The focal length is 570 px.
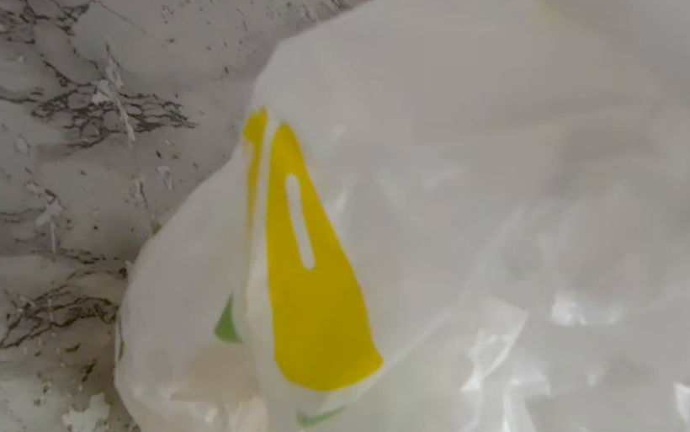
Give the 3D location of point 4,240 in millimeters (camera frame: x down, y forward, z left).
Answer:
(8, 188, 104)

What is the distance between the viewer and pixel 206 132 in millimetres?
269

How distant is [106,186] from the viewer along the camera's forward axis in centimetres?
22.2

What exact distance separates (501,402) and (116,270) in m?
0.160

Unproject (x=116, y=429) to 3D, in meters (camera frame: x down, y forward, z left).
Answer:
(0.068, 0.193, 0.075)

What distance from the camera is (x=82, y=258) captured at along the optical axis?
20.5 centimetres

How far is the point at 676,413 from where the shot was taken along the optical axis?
0.314 feet

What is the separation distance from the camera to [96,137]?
0.226 m

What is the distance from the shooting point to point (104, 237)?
21.4 cm

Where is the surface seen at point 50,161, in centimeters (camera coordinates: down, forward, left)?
(-1.6, 20.8, 9.9)

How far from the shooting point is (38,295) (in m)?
0.190

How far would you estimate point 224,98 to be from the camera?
0.287m

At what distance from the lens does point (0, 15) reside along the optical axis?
21.2 centimetres
